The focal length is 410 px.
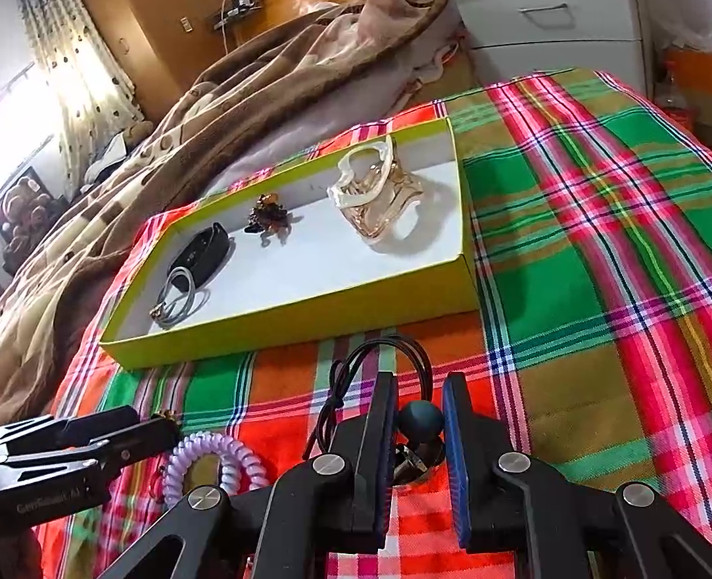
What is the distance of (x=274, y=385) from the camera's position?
0.205m

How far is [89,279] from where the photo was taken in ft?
1.670

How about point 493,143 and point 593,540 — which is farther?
point 493,143

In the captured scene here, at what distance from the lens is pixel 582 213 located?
0.611ft

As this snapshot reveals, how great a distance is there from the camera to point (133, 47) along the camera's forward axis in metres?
1.678

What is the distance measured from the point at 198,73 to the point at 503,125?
77.97 inches

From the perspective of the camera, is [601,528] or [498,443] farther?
[498,443]

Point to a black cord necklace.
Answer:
(422, 421)

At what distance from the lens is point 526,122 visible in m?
0.270

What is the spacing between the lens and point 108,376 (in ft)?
0.963

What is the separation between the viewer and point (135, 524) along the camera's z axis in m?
0.180

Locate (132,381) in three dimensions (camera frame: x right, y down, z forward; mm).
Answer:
(-174, 70, 272)

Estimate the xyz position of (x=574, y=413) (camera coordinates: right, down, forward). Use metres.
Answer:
(0.078, 0.046, 0.127)

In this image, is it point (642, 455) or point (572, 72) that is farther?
point (572, 72)

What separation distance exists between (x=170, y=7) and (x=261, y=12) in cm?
50.8

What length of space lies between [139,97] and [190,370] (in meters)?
2.578

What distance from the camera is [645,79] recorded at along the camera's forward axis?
1.873 feet

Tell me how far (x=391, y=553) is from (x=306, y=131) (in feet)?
2.009
